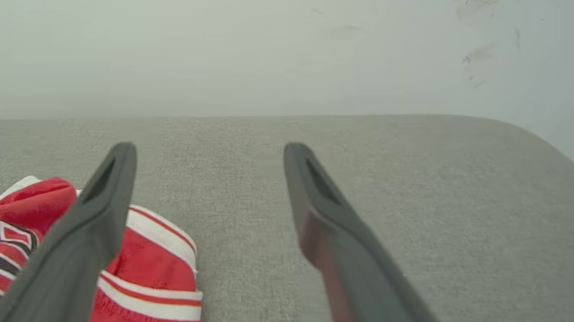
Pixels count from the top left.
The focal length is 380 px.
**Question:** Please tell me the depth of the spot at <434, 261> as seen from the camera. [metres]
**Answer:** 0.304

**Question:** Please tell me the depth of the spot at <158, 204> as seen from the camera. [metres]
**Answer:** 0.320

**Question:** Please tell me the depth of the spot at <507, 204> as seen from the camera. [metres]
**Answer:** 0.368

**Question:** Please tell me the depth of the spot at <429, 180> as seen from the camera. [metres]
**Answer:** 0.385

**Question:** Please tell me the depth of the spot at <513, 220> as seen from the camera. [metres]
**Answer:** 0.352

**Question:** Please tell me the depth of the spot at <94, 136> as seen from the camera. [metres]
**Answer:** 0.412

